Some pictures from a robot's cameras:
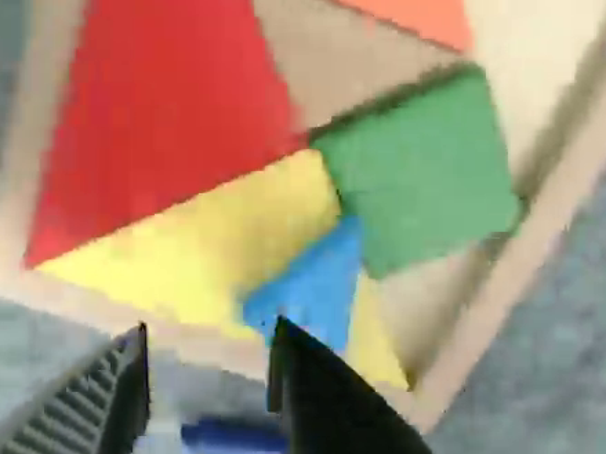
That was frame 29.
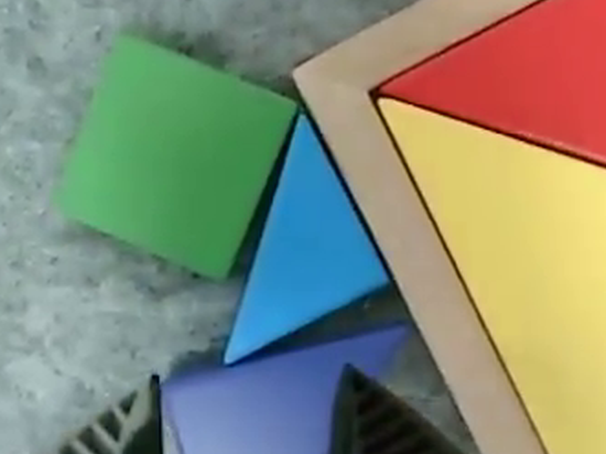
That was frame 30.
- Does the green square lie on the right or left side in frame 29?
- Right
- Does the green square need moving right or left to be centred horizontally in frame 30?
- Right
